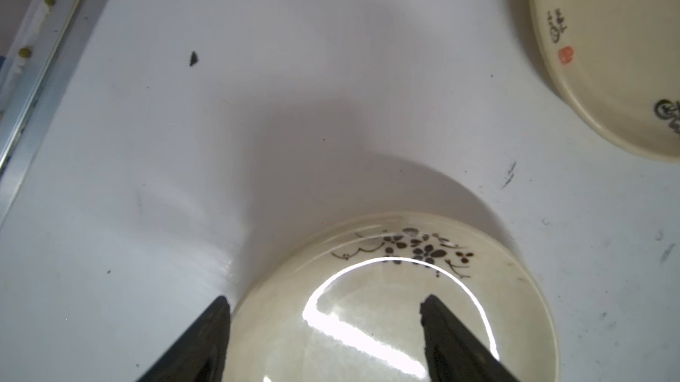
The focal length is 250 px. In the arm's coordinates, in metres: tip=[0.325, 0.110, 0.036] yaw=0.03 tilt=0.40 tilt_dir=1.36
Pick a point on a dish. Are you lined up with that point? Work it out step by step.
Dish: pixel (327, 332)
Going straight down, the gripper lands at: (320, 276)
Offset right in the image ≈ 0.003 m
Offset up in the image ≈ -0.028 m
Image right, in the arm's axes = (cos(yaw), sin(yaw)) = (cos(0.03), sin(0.03)) = (1.000, 0.030)
Image up, in the arm's axes = (-sin(yaw), cos(yaw)) = (-0.030, 1.000)
Move = offset right * image right + offset up * image up = 0.003 * (1.000, 0.030) + (-0.028) * (-0.030, 1.000) = (0.004, -0.028) m
Target = tip + move = (0.325, 0.110) + (0.004, -0.028) = (0.329, 0.082) m
Distance to move = sqrt(0.004^2 + (-0.028)^2) = 0.028 m
Lined up (within 0.02 m)? 0.028 >= 0.02, so no
